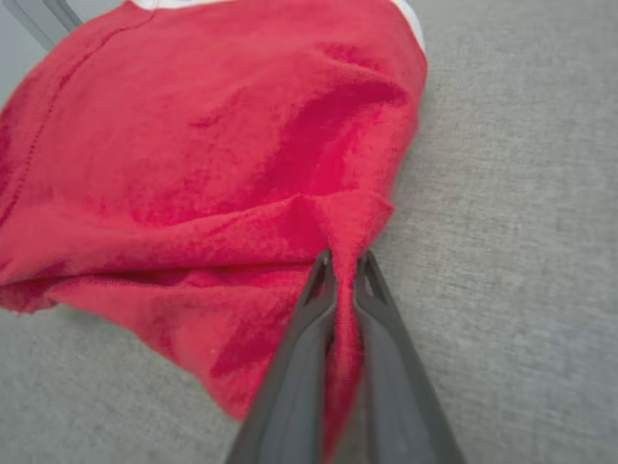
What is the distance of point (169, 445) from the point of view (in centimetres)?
10.4

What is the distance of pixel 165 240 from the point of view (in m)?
0.116

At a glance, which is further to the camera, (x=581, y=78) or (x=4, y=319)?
(x=4, y=319)

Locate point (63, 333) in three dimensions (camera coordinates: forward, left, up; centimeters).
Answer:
(14.5, 10.8, -4.5)

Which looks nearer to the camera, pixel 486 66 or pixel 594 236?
pixel 594 236

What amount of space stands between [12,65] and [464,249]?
1184mm

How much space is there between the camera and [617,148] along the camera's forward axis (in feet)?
0.338

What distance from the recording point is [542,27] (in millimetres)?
154

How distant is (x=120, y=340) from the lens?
0.430ft

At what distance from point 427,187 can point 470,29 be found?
11.9cm

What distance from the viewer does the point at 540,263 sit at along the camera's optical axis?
0.092 m

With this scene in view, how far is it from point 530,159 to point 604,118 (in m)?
0.036

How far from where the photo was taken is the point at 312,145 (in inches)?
4.66

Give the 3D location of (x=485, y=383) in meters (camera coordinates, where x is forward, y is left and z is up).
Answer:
(0.082, -0.048, -0.041)

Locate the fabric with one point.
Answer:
(177, 160)

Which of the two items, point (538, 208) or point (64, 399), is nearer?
point (538, 208)

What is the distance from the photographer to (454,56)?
0.521 ft
